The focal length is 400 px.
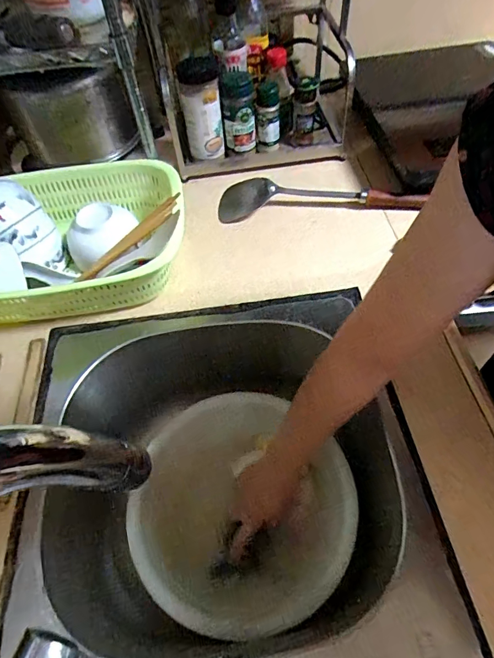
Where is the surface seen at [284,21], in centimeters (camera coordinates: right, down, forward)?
(6.8, -56.6, 73.6)

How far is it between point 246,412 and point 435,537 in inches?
11.38

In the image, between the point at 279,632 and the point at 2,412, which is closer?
the point at 279,632

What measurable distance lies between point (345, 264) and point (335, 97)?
47.3cm

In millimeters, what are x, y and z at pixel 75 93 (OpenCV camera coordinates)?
(-283, -389, 661)

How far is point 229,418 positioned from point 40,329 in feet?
0.960

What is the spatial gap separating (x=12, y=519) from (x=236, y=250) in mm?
443

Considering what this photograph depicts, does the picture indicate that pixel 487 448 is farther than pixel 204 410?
No

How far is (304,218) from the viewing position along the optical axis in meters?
0.650

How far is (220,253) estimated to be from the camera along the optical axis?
0.620 metres

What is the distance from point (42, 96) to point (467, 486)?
775 millimetres

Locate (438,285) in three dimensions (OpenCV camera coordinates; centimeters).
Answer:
(14.2, -3.2, 29.8)

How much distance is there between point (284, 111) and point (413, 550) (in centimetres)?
68.2

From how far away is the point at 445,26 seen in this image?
0.780m

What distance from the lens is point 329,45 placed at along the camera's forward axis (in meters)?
0.787

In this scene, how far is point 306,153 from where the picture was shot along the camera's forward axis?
27.90 inches

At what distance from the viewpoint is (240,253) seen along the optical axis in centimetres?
62.0

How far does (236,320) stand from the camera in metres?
0.552

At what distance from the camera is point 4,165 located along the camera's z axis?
77.0cm

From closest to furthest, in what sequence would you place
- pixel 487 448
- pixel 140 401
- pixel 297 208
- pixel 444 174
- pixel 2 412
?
pixel 444 174
pixel 487 448
pixel 2 412
pixel 140 401
pixel 297 208

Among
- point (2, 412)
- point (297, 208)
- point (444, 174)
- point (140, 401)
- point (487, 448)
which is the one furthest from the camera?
point (297, 208)

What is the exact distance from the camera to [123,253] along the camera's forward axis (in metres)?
0.524

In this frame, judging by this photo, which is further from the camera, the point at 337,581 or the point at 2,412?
the point at 2,412
